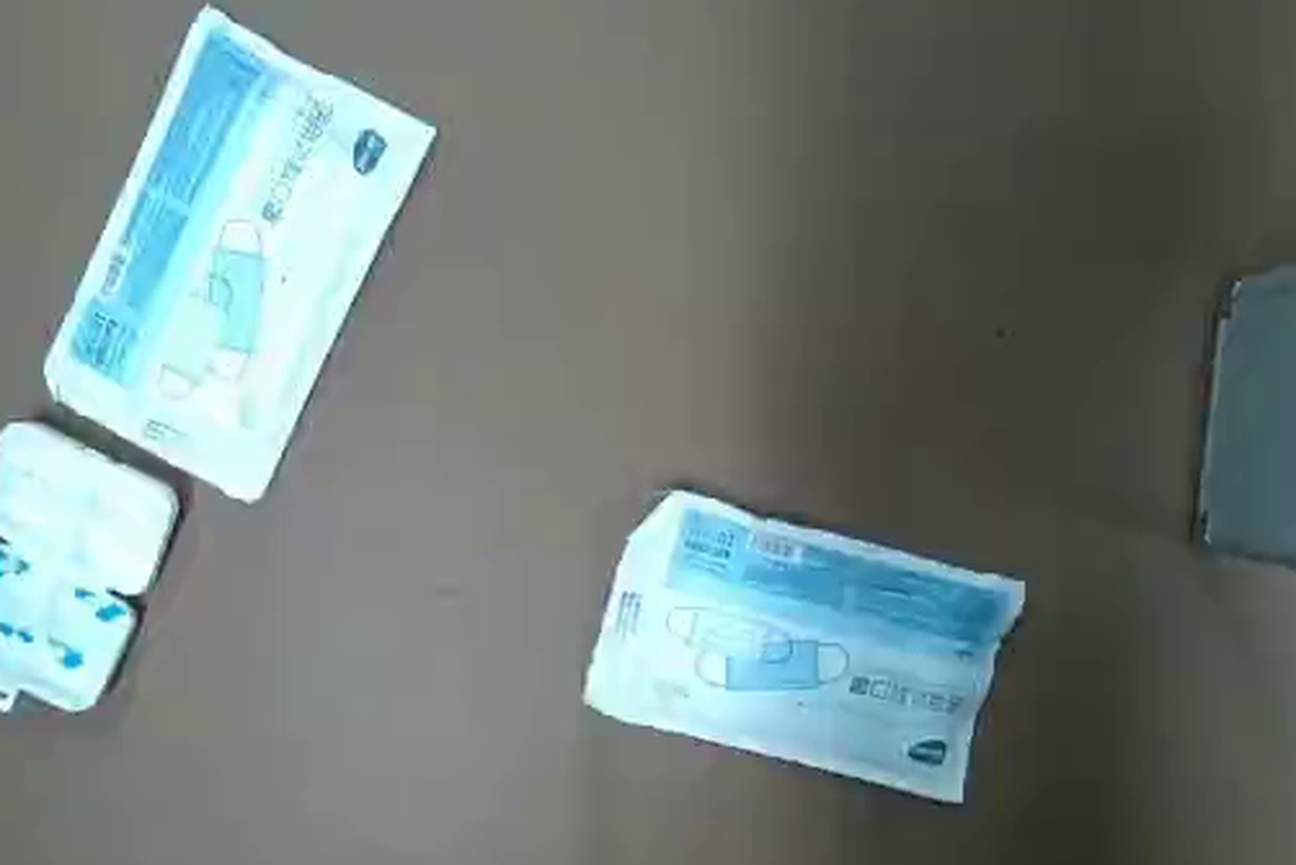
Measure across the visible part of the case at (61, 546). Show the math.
Actual size: about 17.1 cm
Endpoints: (1, 708), (96, 454)
Apparent size = sqrt((96 - 1)^2 + (708 - 454)^2) = 271 px
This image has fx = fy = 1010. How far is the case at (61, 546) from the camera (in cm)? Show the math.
Depth = focal length * actual size / apparent size = 1010 * 17.1 / 271 = 63.7 cm
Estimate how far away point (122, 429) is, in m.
0.601
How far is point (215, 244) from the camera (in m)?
0.580
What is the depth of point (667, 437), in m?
0.602
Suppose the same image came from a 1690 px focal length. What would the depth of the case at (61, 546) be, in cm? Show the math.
Depth = focal length * actual size / apparent size = 1690 * 17.1 / 271 = 106.6 cm
